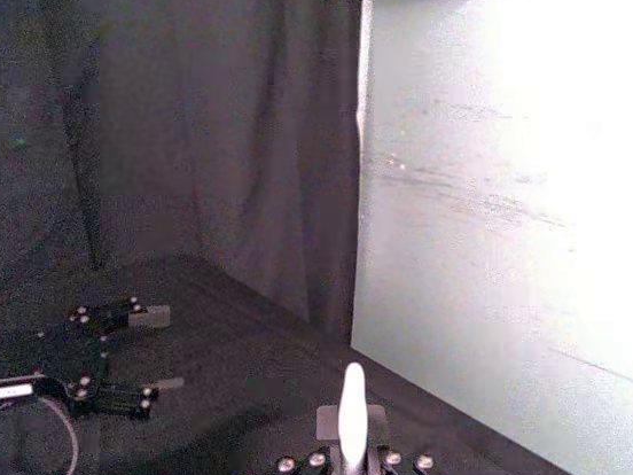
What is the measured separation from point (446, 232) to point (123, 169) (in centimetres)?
56.1

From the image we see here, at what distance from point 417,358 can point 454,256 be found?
23.5cm

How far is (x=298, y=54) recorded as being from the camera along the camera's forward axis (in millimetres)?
810

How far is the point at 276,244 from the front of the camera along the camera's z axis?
925 millimetres

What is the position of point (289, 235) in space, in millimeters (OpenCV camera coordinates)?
(-55, -3, 927)

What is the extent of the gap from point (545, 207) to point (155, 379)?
579 millimetres

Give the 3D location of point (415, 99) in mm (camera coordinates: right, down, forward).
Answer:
(172, -240, 789)

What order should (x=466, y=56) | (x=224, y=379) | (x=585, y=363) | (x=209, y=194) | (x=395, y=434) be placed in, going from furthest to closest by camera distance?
(x=209, y=194) > (x=466, y=56) > (x=585, y=363) > (x=224, y=379) > (x=395, y=434)

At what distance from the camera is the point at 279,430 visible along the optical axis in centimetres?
43.1

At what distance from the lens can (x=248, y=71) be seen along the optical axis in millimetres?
789

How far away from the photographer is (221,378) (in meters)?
0.51

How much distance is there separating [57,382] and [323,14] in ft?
2.35

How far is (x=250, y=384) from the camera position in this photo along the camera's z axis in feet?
1.64

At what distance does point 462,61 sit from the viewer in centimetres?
71.2

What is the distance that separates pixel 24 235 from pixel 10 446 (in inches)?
15.32

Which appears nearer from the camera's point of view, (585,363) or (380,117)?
(585,363)

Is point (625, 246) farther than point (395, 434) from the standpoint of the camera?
Yes

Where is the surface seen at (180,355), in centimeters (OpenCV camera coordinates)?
(-16.7, 14.4, 55.0)

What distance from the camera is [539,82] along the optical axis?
63.6 cm

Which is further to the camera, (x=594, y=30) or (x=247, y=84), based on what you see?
(x=247, y=84)

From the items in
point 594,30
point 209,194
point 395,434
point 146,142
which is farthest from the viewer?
point 209,194

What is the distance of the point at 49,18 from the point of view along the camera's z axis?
628 mm

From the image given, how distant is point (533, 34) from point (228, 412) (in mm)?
629
